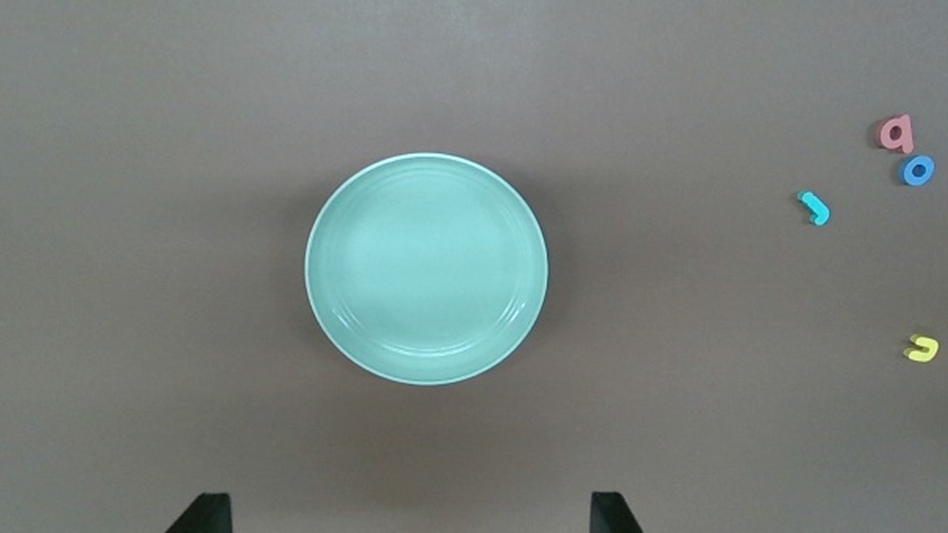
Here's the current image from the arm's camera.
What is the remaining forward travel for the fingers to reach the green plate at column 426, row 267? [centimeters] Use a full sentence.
Looking down the gripper's axis, the fingertips are behind the green plate at column 426, row 267 by 35.3 cm.

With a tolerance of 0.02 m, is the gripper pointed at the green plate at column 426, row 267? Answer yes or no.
No.

